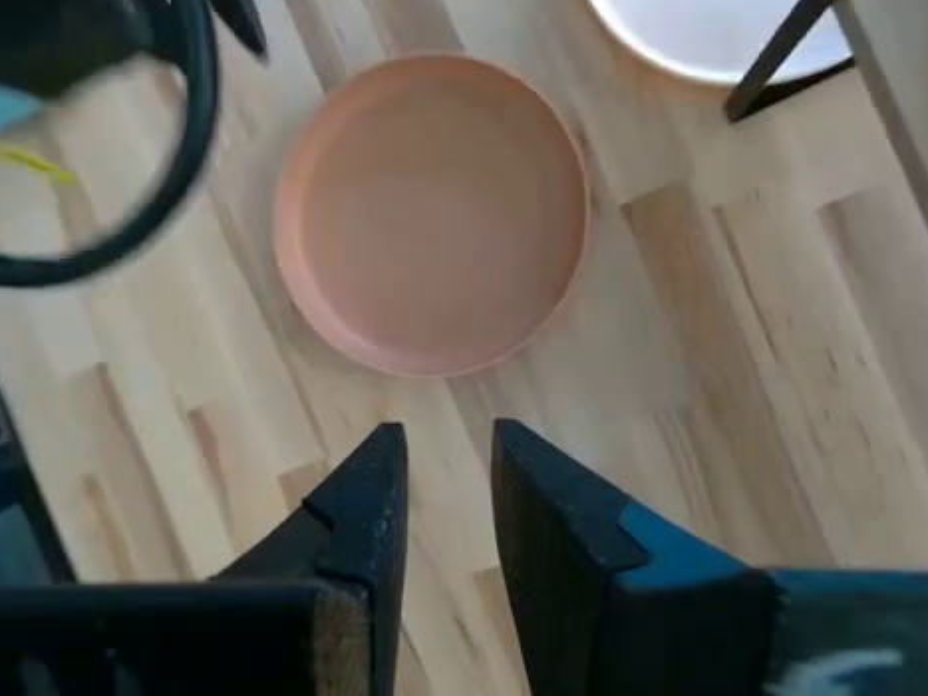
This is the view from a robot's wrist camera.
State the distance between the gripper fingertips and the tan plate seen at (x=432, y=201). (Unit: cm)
30.1 cm
